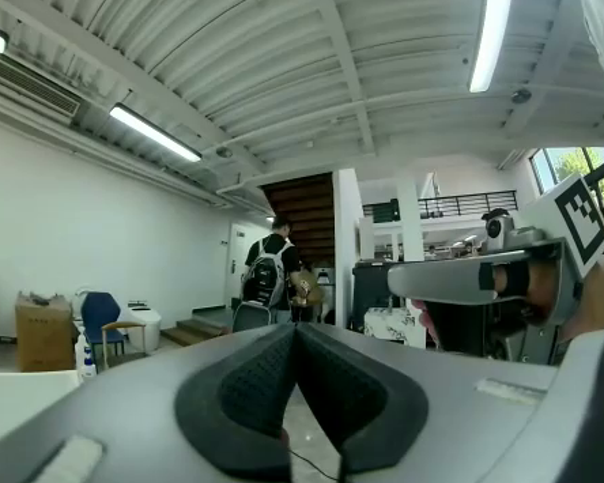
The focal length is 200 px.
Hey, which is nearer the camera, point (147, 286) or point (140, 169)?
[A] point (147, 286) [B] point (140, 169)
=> B
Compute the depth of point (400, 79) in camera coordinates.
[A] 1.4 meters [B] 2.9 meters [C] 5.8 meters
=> A
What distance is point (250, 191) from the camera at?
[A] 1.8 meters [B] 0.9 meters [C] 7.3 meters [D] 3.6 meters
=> D
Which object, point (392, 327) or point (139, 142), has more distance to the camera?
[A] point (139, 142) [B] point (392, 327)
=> A
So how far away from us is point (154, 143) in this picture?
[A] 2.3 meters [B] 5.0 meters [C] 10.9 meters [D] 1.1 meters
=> A
